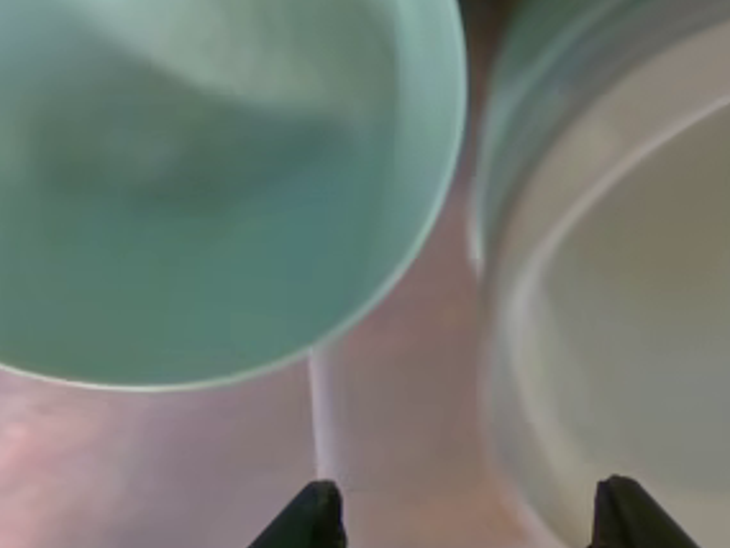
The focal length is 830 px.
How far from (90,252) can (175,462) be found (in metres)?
0.083

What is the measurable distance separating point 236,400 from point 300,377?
0.79 inches

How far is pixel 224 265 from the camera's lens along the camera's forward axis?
20.6 centimetres

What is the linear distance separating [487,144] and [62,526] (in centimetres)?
18.1

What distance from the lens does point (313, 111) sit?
201 millimetres

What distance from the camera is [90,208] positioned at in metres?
0.210

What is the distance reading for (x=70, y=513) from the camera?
0.271 meters

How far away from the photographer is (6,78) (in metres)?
0.198

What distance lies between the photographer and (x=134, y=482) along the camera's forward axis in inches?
10.43

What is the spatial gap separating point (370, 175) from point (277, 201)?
0.024 m

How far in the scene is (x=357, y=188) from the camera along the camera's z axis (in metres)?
0.203

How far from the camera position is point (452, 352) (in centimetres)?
23.8

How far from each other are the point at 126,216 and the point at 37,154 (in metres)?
0.025

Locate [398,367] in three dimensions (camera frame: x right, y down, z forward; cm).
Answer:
(1.0, 2.7, 24.2)

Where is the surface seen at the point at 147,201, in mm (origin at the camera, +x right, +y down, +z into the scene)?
(-52, -18, 212)

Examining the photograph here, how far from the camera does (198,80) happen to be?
0.197 meters

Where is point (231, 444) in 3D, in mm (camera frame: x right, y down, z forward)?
(-38, 50, 257)
